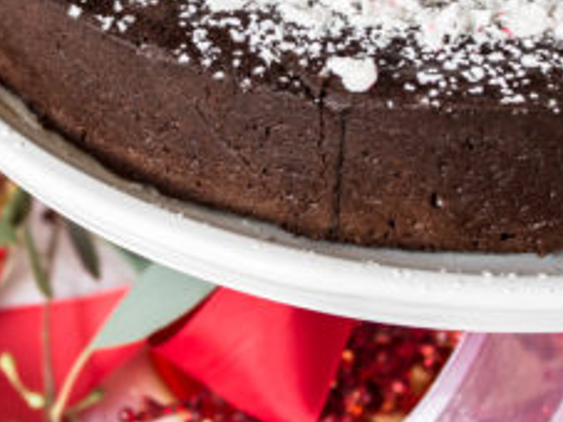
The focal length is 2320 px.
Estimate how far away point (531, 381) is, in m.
0.804
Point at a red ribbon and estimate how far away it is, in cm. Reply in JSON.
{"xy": [202, 348], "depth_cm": 81.2}
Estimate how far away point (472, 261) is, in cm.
70.8
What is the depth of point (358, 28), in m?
0.710
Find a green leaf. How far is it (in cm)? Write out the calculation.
Location: (152, 306)
Edge pixels: (90, 346), (202, 279)
Apparent size = sqrt((202 - 90)^2 + (346 - 279)^2) = 131 px
Physical size: about 4.5 cm
Depth = focal length * physical size / apparent size = 2320 * 4.5 / 131 = 79.7 cm
